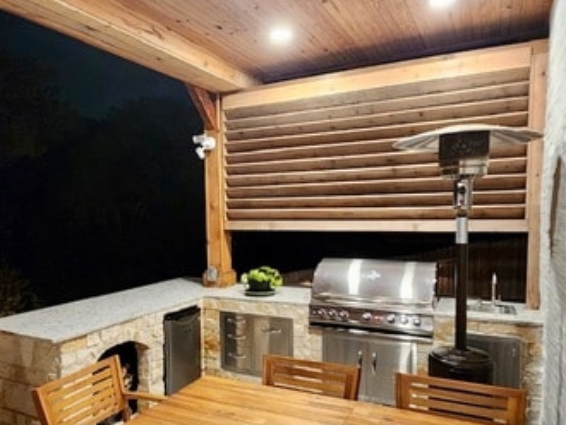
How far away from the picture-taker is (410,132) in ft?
14.7

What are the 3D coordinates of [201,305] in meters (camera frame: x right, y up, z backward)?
(-0.89, -1.01, -4.82)

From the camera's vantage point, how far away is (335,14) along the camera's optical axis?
3652mm

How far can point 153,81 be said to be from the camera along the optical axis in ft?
81.9

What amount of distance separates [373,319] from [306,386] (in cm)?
151

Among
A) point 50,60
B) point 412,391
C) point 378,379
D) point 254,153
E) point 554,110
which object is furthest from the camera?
point 50,60

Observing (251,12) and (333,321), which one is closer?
(251,12)

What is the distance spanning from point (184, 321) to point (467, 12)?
3.60 meters

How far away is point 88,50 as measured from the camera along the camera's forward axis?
2311 cm

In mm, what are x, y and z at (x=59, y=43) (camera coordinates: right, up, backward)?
(-11254, 8370, -22551)

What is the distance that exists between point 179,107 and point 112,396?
13.5 metres

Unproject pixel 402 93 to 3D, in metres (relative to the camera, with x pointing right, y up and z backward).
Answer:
(1.09, 1.10, -4.50)

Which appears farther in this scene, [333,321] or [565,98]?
[333,321]

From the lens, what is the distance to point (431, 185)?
14.6 ft

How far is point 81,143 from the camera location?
1338cm

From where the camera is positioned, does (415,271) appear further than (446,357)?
Yes

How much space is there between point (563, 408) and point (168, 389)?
10.4 ft

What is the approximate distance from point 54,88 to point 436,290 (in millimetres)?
9521

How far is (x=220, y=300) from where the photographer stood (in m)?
4.74

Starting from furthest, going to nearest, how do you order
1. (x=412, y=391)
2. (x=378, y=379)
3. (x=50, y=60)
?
(x=50, y=60) > (x=378, y=379) > (x=412, y=391)

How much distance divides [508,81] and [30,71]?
943 cm

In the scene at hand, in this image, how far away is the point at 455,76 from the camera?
169 inches

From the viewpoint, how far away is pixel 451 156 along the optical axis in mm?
3034
